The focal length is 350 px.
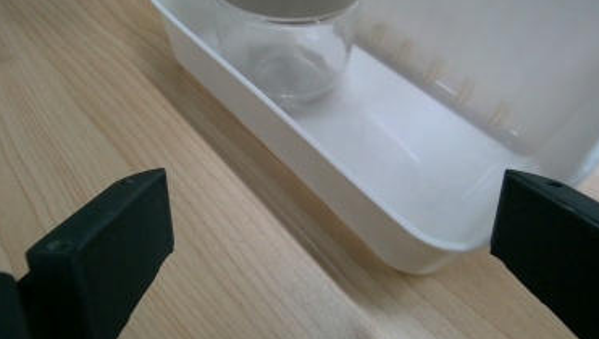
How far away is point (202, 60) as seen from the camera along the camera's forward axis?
0.186 meters

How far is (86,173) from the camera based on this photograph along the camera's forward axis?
188 mm

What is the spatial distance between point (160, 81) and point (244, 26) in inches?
3.70

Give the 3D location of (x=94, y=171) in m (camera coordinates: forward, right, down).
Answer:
(0.189, -0.111, 0.001)

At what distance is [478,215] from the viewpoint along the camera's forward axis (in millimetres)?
184

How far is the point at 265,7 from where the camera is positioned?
0.501ft

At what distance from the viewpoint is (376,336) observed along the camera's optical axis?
0.150 m

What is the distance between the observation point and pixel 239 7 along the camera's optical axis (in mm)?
158

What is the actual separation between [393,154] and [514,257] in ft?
0.405

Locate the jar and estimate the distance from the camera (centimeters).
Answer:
(286, 31), 16.3 centimeters

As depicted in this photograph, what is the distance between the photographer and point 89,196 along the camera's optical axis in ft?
0.592

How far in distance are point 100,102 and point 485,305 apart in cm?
24.1

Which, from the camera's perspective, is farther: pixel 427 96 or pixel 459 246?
pixel 427 96

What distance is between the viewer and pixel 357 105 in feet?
0.743

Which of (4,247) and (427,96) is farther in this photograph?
(427,96)

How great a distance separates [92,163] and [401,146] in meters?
0.176

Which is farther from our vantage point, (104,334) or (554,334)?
(554,334)

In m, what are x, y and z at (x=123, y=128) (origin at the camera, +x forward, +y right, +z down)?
(0.208, -0.105, -0.025)
